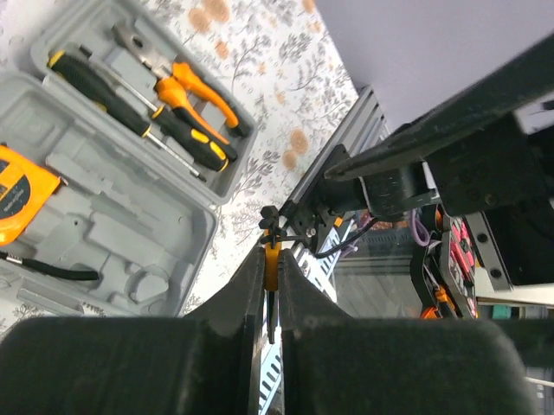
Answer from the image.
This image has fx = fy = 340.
The surface at (20, 139) is at a depth of twenty-four centimetres.
The camera is separated from the surface at (433, 370) by three centimetres.
Measured in 3D, the distance from the surface at (92, 269) to the surface at (385, 123) is sixty-five centimetres.
Depth-wise, the surface at (207, 111) exceeds the surface at (51, 120) by ten centimetres.
For the surface at (385, 123) versus the surface at (64, 73), closer to the camera is the surface at (64, 73).
The distance of the surface at (51, 120) from the surface at (433, 370) is about thirty centimetres.
The camera sees the surface at (92, 269) at a depth of twenty-six centimetres.
